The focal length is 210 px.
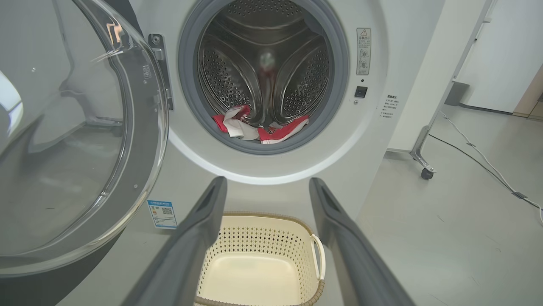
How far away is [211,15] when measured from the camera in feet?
1.166

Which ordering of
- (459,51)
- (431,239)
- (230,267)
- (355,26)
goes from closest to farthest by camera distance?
(355,26) → (230,267) → (431,239) → (459,51)

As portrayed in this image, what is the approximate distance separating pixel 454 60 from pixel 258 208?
41.12 inches

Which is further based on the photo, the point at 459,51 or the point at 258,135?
the point at 459,51

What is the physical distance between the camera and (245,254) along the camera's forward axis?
57.0cm

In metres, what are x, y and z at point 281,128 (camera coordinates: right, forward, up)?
(0.024, 0.498, 0.083)

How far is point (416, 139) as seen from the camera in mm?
1082

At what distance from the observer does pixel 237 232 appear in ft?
1.795

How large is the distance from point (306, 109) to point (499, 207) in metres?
1.082

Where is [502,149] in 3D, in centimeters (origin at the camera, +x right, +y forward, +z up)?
(177.2, 150.3, 11.2)

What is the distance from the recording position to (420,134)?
1.067 m

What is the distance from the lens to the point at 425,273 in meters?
0.585

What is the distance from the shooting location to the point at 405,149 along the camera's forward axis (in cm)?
112.1

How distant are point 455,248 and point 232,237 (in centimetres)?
73.8

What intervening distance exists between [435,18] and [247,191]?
0.489 meters

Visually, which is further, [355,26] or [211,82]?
[211,82]

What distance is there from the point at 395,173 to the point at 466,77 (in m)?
2.460

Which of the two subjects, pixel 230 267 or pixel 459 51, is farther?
pixel 459 51

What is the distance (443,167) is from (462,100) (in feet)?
7.025

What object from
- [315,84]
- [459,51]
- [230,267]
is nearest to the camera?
[315,84]

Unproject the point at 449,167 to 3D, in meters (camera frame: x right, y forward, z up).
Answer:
(1.038, 1.180, -0.020)

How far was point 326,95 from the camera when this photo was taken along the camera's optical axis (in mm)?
426

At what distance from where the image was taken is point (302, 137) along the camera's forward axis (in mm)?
465
